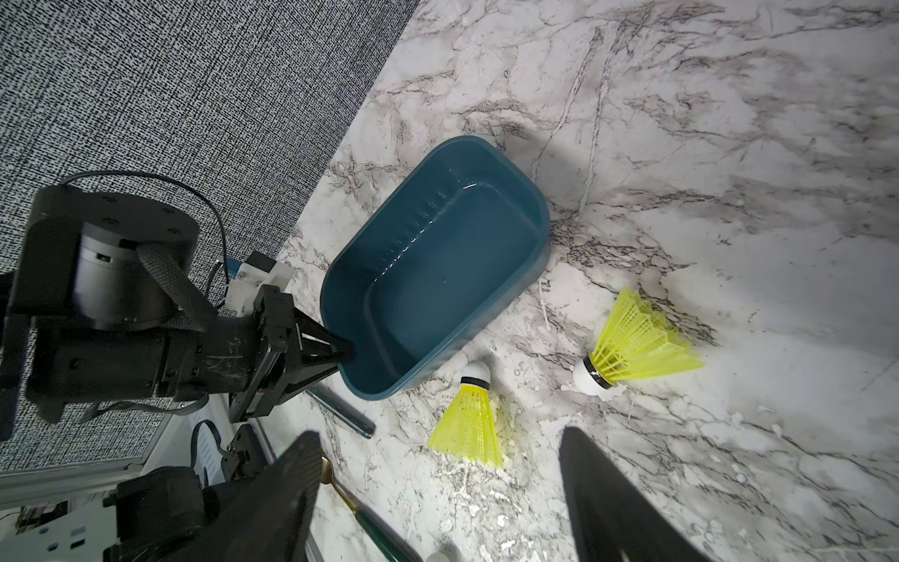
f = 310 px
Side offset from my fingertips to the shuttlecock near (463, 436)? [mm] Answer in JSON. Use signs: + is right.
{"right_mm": 19}

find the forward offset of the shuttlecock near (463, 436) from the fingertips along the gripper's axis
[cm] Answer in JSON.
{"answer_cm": 10.9}

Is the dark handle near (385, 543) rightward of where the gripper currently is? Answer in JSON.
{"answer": false}

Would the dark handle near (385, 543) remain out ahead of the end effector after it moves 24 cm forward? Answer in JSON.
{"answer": false}

